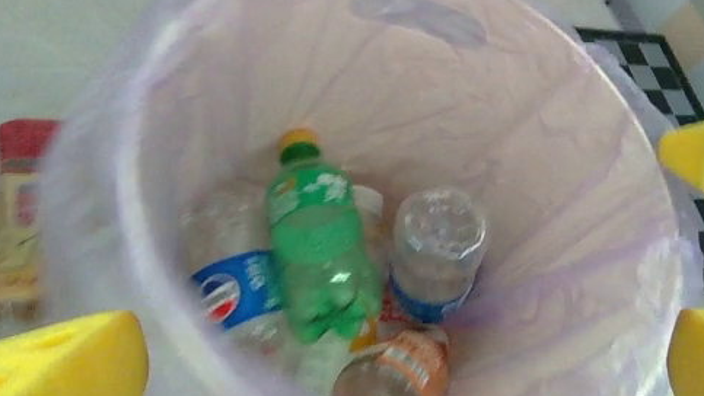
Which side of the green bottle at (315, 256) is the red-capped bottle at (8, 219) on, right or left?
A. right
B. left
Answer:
B.
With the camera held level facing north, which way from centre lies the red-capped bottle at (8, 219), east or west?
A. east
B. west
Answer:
B.
